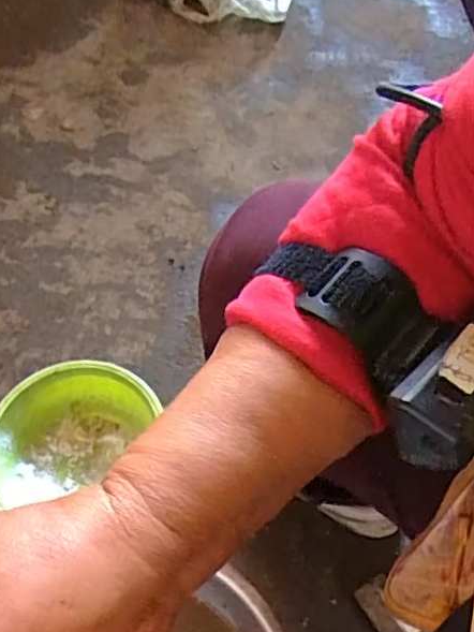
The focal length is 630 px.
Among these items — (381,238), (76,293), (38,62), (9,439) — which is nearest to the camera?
(381,238)

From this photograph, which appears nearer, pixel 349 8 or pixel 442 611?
pixel 442 611

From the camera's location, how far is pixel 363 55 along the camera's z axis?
3.616 feet

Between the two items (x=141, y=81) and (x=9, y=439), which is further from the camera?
(x=141, y=81)

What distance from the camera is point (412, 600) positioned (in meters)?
0.304

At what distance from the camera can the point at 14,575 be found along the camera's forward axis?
19.2 cm

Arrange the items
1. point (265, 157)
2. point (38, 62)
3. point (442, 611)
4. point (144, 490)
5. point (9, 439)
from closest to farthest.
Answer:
point (144, 490)
point (442, 611)
point (9, 439)
point (265, 157)
point (38, 62)

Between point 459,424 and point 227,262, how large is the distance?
178mm

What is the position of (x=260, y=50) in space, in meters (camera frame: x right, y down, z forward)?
(0.040, -0.437, 1.091)

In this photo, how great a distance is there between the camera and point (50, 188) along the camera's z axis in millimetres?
957

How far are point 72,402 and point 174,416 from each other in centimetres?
56.1

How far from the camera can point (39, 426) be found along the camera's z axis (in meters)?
0.747

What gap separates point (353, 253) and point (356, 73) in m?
0.925

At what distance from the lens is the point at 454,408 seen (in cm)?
21.6

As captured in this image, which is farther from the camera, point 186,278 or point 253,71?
point 253,71

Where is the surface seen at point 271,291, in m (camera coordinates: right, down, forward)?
(0.014, -0.009, 0.254)

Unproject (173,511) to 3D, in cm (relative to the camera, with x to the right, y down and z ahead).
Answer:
(-2.2, 6.7, 21.3)

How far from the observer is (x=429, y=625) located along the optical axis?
0.922 ft

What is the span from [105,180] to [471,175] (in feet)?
2.584

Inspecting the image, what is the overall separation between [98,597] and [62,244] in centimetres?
75.3

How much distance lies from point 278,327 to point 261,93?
0.861 meters

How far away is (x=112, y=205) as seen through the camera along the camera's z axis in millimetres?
930

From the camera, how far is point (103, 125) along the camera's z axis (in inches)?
39.47
